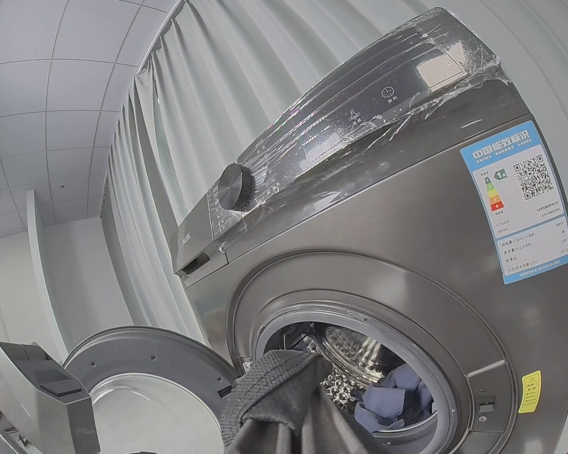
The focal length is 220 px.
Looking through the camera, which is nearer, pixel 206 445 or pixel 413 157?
pixel 413 157

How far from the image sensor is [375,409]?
0.31m

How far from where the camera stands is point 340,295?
22.6cm

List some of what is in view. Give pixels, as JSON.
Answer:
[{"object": "dark fabric", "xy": [273, 381]}]

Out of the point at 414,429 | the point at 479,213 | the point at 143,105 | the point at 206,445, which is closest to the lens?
the point at 479,213

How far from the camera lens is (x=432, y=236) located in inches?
6.02

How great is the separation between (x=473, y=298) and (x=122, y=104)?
2.90 metres

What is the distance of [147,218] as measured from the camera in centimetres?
158.9

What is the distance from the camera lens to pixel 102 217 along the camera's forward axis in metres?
3.34

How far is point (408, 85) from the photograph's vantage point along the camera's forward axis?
0.14 meters

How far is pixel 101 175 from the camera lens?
8.682ft

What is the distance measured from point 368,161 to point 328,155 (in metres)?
0.04

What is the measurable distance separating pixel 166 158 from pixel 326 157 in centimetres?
158.8

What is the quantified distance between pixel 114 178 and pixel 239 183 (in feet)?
9.02

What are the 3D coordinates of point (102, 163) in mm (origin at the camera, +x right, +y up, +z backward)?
(-2477, 964, -2465)

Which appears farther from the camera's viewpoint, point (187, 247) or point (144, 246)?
point (144, 246)

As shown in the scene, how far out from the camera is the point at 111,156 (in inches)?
89.19

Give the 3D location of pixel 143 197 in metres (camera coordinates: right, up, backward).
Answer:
(-1.119, 0.263, -1.584)
